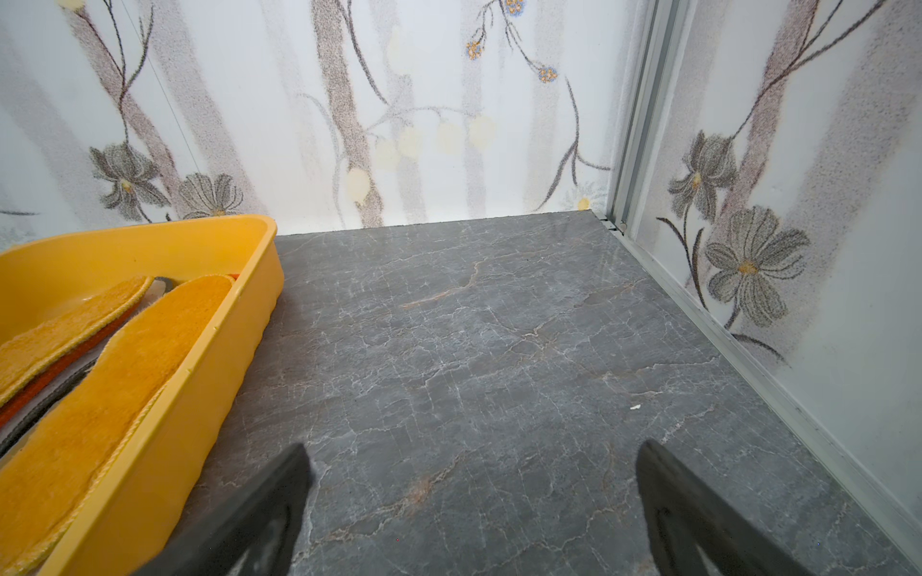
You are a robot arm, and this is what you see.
In the wrist view, how should the gripper be shifted to sit in line with the storage box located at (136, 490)? Round it. Answer in a sentence.
=> Move the gripper 16 centimetres left and 6 centimetres down.
how far forward must the claw go to be level with the storage box
Round it. Tell me briefly.
=> Around 3 centimetres to go.
